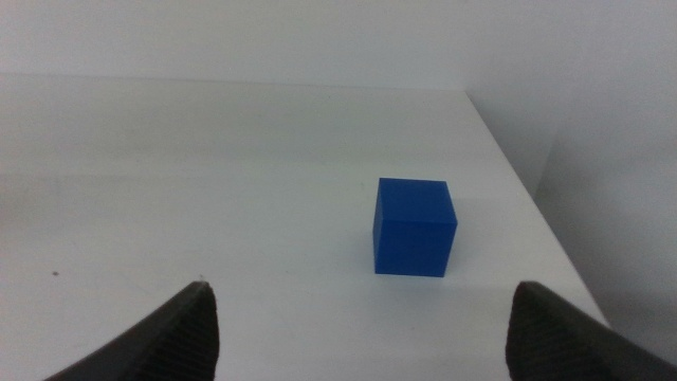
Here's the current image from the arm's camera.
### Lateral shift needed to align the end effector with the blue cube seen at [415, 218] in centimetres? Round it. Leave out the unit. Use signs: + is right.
4

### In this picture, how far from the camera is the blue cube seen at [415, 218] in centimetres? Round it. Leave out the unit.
31

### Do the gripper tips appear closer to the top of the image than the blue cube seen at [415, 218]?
no

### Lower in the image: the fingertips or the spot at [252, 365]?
the spot at [252, 365]

